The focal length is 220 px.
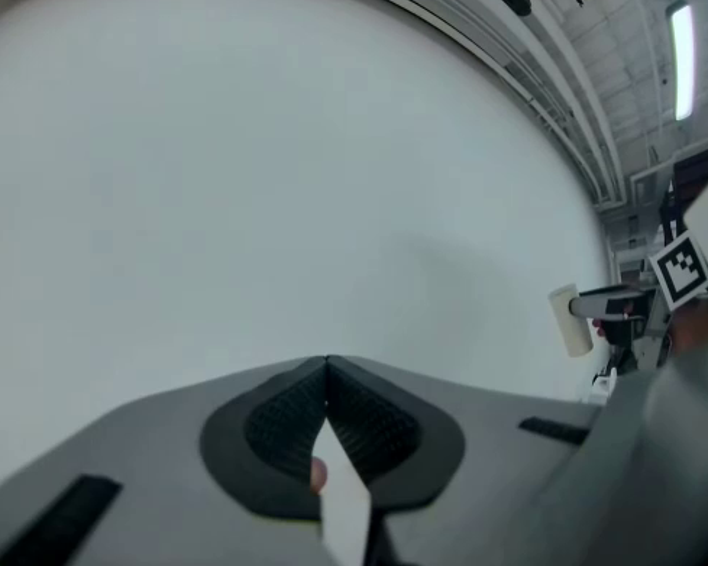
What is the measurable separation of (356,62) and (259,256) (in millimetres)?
559

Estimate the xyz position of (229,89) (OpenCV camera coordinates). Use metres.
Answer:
(-0.217, -0.348, 0.258)

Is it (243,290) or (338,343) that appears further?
(338,343)

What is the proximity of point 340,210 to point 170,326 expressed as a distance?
30.6 centimetres

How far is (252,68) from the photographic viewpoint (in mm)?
277

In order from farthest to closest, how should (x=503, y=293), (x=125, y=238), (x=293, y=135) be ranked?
(x=503, y=293), (x=293, y=135), (x=125, y=238)

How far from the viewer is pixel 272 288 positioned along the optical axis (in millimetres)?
290

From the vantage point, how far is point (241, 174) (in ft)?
0.89

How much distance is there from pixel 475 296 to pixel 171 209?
0.60m

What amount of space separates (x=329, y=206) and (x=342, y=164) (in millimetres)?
90

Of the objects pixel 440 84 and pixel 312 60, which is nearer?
pixel 312 60

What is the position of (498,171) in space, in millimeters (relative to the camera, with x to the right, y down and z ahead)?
(497, -351, 616)

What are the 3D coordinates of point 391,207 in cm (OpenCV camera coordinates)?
(7.3, -13.9, 39.1)

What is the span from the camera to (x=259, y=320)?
280 millimetres

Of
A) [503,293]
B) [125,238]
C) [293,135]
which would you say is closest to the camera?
[125,238]

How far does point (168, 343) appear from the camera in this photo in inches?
8.81

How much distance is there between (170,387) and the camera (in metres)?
0.22

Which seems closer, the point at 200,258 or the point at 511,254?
the point at 200,258

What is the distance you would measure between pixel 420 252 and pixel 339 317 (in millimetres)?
203

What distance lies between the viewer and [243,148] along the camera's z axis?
274 millimetres

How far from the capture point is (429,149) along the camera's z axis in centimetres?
46.1

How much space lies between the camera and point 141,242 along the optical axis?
20.7 cm

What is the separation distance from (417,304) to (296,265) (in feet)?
0.76
